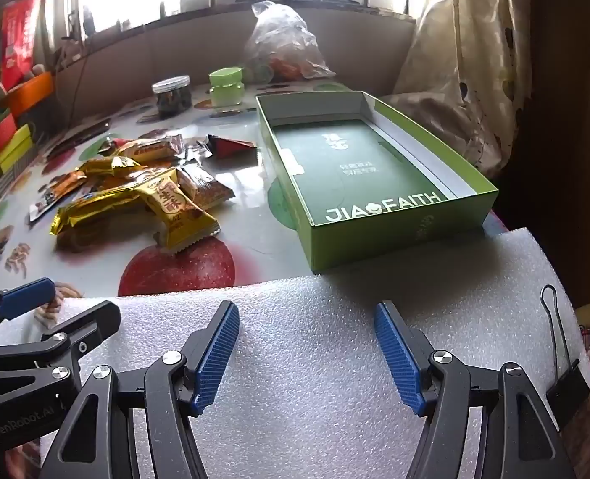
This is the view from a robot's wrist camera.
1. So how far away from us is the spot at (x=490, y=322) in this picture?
Around 4.4 inches.
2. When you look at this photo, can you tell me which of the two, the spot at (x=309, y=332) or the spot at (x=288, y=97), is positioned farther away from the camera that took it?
The spot at (x=288, y=97).
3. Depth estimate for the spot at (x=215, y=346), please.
Around 3.4 inches.
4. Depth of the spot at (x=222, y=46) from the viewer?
Around 20.5 inches.
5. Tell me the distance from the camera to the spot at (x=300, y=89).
Around 17.5 inches.
